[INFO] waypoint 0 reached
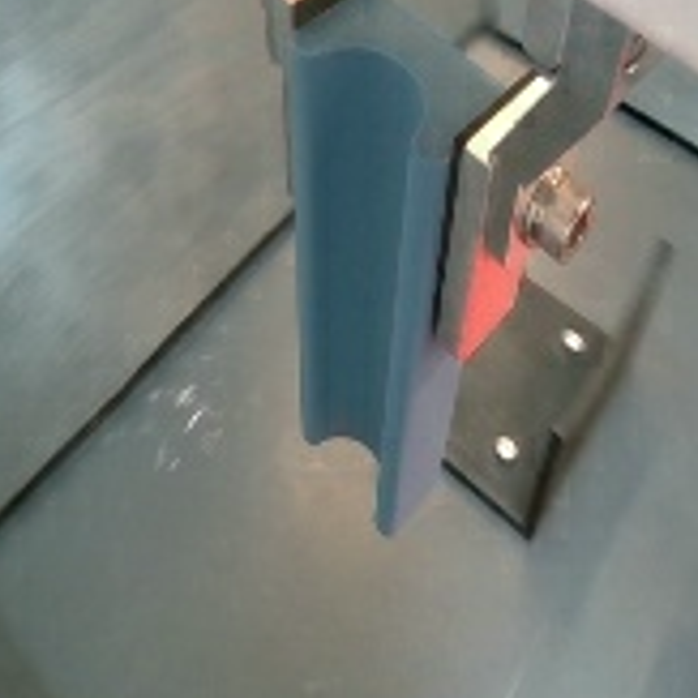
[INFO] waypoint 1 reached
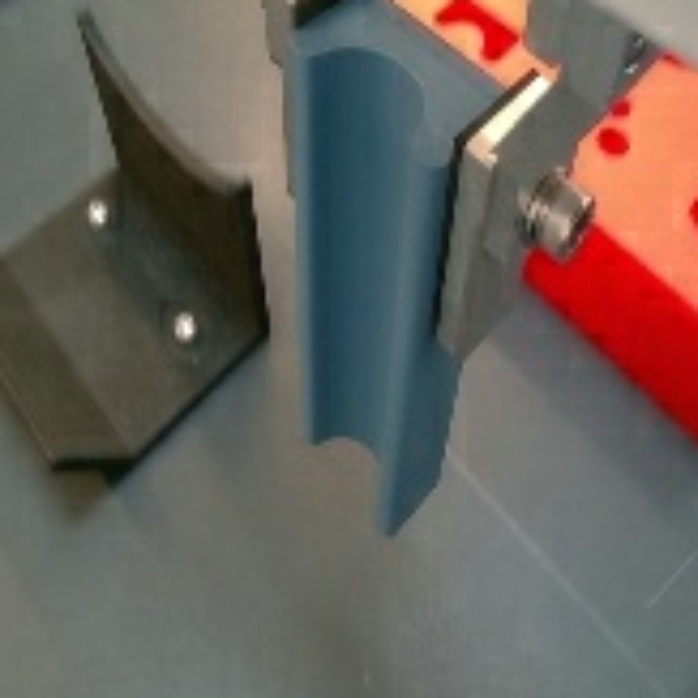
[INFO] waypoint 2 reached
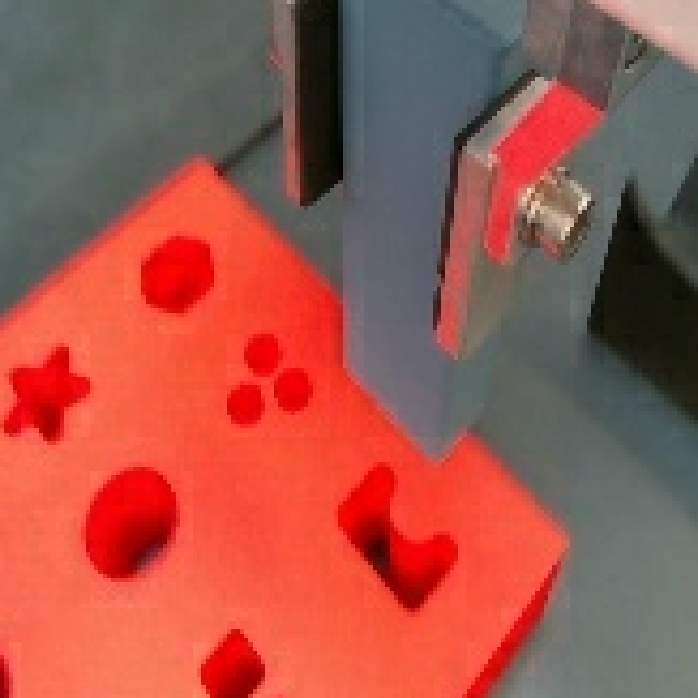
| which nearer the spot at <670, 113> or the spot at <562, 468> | spot at <562, 468> |
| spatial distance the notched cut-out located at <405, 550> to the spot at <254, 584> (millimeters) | 56 |
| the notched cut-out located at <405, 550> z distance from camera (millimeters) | 251 |
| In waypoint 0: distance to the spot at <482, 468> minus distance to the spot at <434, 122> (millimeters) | 252 |
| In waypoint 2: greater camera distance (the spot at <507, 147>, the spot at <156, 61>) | spot at <156, 61> |
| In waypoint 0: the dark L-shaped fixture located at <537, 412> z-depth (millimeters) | 385 |
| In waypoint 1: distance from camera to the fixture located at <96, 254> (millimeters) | 334 |
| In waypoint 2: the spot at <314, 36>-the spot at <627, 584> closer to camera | spot at <314, 36> |
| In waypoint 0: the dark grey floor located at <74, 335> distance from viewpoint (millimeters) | 384 |
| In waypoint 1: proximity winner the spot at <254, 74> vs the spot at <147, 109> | spot at <147, 109> |
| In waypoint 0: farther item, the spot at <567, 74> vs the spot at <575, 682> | spot at <575, 682> |
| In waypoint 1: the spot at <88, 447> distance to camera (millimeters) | 267 |
